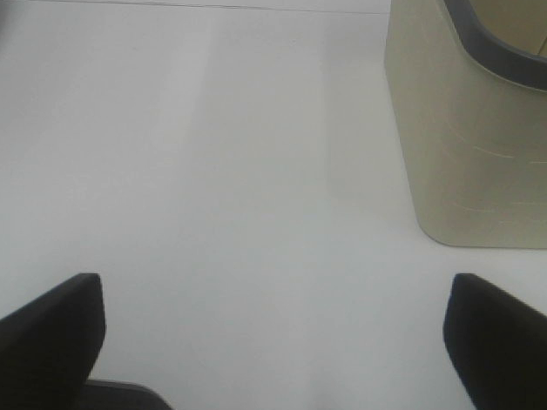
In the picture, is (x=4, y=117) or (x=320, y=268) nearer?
(x=320, y=268)

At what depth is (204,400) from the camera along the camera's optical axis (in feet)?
1.098

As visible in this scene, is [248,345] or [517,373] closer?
[517,373]

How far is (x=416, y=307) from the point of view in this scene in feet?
1.229

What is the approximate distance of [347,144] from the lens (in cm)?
48.9

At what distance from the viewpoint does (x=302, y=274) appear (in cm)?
39.5

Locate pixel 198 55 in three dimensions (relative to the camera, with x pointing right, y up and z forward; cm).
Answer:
(-10.3, 20.6, 59.4)

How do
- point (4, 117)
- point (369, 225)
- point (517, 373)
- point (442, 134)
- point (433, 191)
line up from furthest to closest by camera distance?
point (4, 117), point (369, 225), point (433, 191), point (442, 134), point (517, 373)

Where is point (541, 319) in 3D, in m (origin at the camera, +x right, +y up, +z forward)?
(0.057, -0.024, 0.094)

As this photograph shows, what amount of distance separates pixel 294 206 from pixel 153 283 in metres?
0.153

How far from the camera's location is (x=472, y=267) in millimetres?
396

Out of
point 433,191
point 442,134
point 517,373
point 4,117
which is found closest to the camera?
point 517,373

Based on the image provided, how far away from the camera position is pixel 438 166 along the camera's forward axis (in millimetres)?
355

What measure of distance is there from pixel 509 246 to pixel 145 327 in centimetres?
33.1

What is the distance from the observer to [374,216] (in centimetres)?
43.1

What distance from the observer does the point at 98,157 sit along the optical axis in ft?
1.591

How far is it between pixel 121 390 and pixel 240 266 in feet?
0.442

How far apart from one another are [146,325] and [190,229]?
0.324ft

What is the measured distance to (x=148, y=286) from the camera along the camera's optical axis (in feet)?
1.285

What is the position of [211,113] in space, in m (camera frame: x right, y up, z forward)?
(-0.075, 0.111, 0.524)

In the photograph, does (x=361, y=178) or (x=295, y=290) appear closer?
(x=295, y=290)

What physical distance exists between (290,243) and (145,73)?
32.0 cm

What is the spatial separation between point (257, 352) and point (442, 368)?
0.144m
